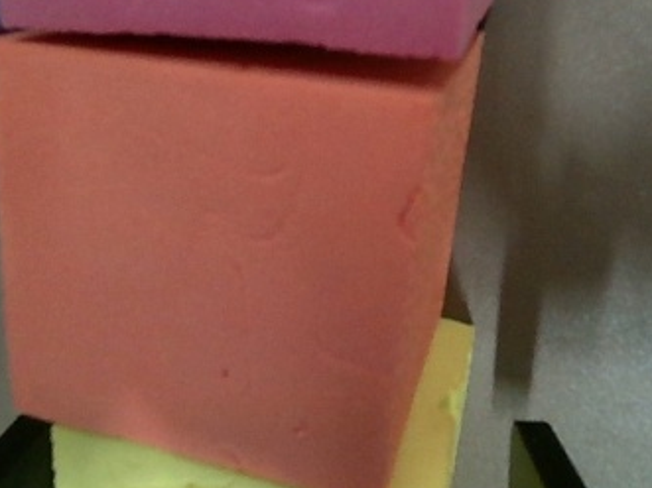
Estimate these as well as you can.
Please tell me the depth of the orange block near <221, 264> as seen from the camera. [centimetres]

about 10.1 cm

Please tell me the depth of the spot at pixel <363, 38> as seen from the camera. [centimetres]

about 8.4 cm

Please tell me the depth of the spot at pixel <456, 73> as seen from the camera. [centimetres]

about 9.8 cm

Please tell me the depth of the spot at pixel <99, 58> as seen from the camera. [centimetres]

about 9.5 cm

Please tell me the depth of the spot at pixel <276, 418> as seen from the camera. [centimetres]

about 10.8 cm

Please tell me the depth of the spot at pixel <219, 374> as seen from the camera. [centimetres]

about 10.8 cm

What depth would a depth sensor at the camera report for the spot at pixel <499, 46>? [centimetres]

about 13.7 cm

